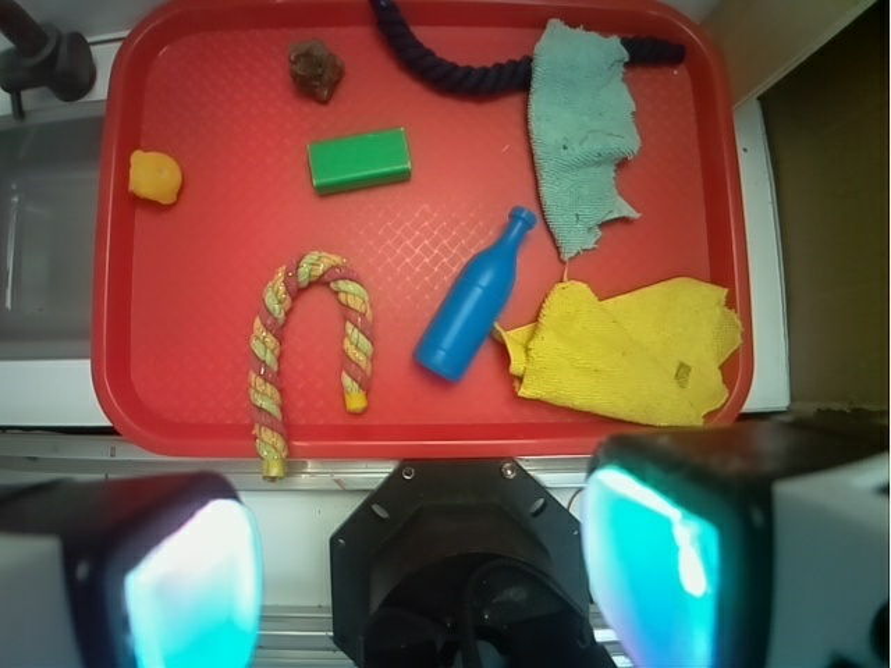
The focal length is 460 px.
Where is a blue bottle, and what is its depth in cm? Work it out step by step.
Position in the image: (475, 297)
Opposite edges: (434, 372), (529, 210)
Size in pixels = sqrt((529 - 434)^2 + (372 - 210)^2) = 188 px
Physical size: about 10.9 cm
Depth = focal length * physical size / size in pixels = 460 * 10.9 / 188 = 26.7 cm
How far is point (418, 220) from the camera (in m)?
0.29
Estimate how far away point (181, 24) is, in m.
0.28
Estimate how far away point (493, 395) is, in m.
0.28
